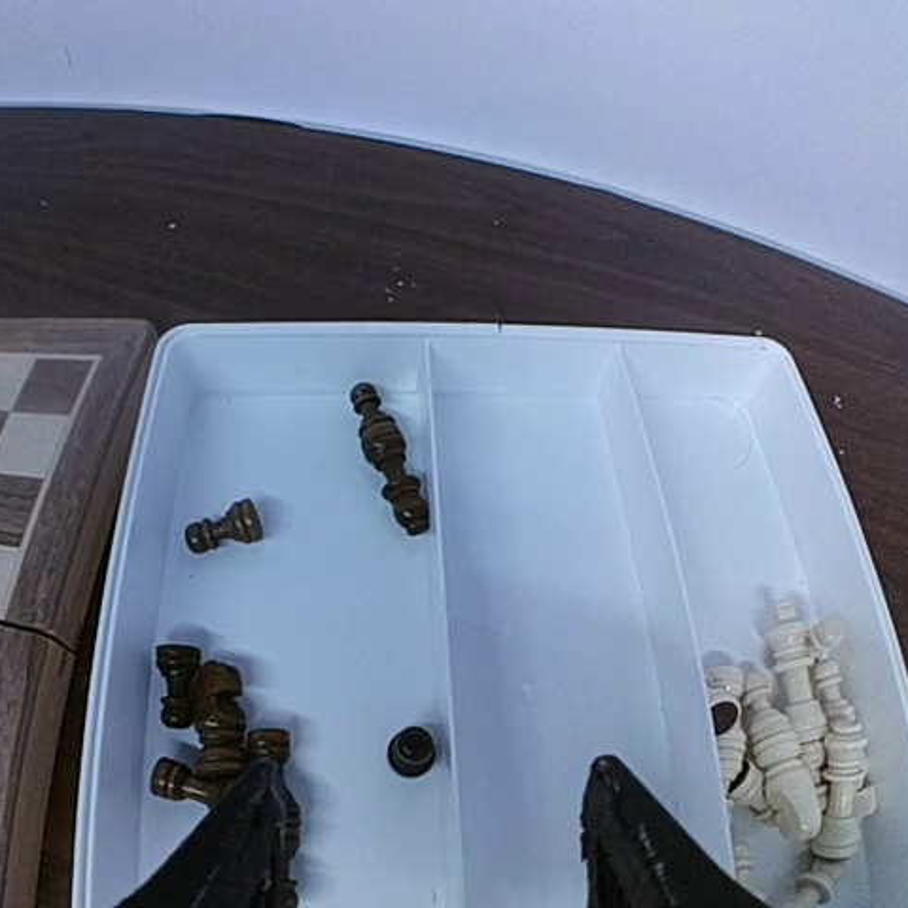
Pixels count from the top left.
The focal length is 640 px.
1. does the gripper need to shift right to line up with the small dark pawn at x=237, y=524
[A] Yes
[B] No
B
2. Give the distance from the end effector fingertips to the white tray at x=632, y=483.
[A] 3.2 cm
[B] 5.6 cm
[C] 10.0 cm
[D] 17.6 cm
D
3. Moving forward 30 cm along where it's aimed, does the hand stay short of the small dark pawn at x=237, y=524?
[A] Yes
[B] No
B
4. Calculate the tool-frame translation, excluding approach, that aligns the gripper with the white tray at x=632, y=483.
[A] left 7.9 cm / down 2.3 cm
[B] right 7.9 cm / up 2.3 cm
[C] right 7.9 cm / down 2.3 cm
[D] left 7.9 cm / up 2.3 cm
C
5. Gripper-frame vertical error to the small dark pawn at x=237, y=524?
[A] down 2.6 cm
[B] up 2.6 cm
A
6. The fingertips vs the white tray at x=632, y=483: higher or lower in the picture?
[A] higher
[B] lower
B
